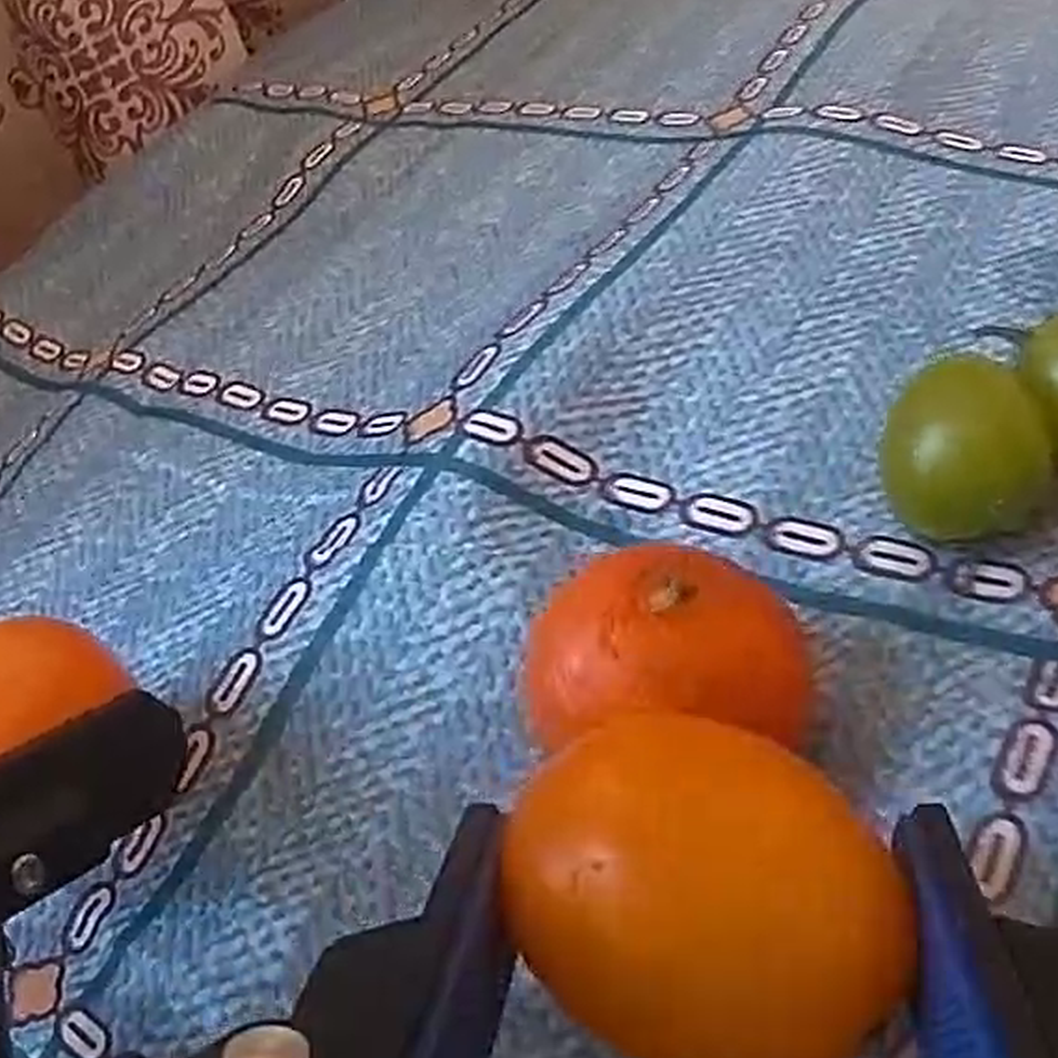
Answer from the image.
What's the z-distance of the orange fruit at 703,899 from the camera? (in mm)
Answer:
approximately 100 millimeters
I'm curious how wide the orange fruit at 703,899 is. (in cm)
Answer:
approximately 4.1 centimeters
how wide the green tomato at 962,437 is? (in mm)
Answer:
approximately 26 millimeters
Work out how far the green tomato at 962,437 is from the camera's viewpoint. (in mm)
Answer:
approximately 169 millimeters
